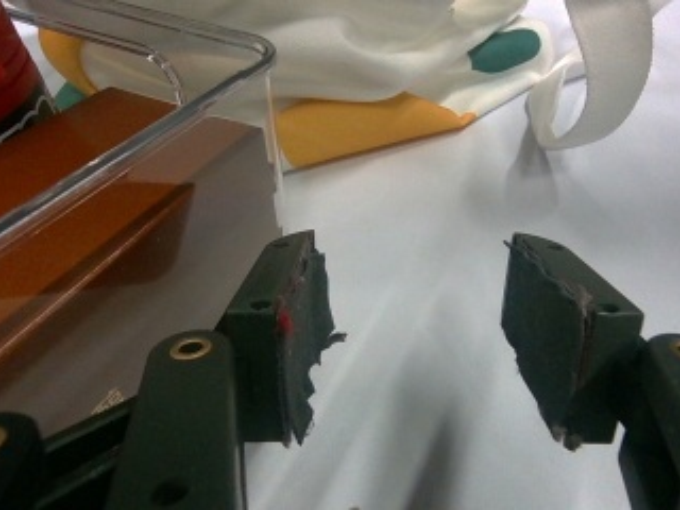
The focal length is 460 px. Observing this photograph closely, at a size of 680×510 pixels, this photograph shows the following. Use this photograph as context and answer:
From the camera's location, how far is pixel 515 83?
0.787 feet

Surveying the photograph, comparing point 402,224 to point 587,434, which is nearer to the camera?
point 587,434

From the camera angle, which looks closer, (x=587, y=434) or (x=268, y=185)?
(x=587, y=434)

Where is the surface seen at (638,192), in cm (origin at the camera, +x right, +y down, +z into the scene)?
(12.8, -2.7, 18.8)

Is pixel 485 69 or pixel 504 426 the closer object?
pixel 504 426

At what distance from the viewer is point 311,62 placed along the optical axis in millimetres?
163

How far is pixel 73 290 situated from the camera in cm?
8.0

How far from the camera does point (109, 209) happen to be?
9.1 centimetres

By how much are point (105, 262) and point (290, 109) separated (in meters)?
0.116

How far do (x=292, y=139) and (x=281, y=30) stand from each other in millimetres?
40

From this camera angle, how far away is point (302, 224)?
177 millimetres

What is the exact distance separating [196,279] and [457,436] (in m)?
0.078

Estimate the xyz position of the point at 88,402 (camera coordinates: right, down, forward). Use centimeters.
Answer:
(-4.7, 2.8, 8.9)

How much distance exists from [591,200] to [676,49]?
0.191 metres

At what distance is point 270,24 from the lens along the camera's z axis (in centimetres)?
15.9

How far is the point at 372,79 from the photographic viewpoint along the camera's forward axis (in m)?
0.172

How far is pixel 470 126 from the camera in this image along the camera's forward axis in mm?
222

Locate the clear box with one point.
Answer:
[147, 105]
